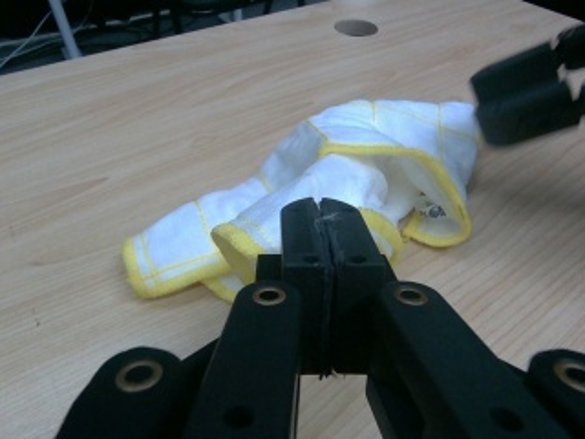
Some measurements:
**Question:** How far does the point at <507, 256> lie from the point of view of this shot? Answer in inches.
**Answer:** 9.1 in or so.

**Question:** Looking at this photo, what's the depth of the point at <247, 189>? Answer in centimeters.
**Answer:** Somewhere near 22.9 cm.

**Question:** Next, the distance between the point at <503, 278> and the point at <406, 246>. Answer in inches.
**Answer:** Around 2.1 in.

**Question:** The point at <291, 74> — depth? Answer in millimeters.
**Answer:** Maybe 373 mm.

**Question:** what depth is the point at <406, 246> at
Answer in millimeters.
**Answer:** Estimated at 234 mm.

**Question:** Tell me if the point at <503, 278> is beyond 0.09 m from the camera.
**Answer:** yes

